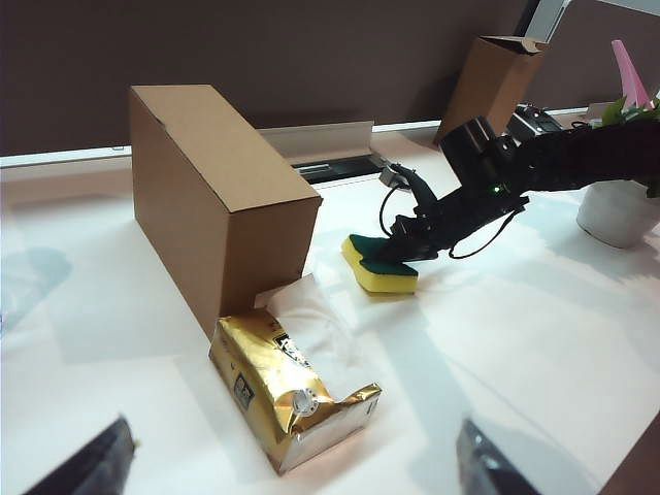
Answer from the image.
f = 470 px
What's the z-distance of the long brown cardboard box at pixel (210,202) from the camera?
39.3 centimetres
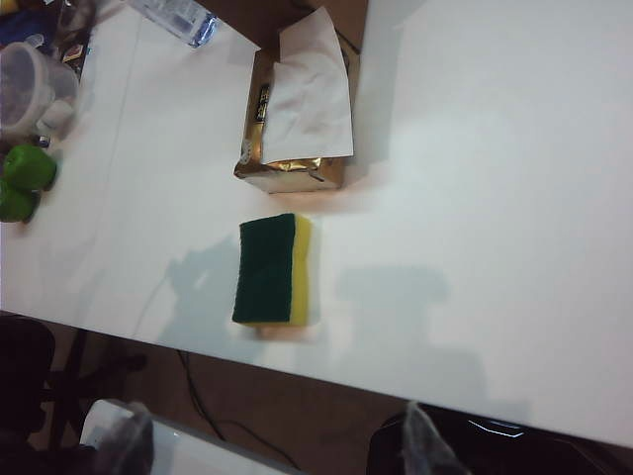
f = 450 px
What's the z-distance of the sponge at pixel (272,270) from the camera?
42.2 centimetres
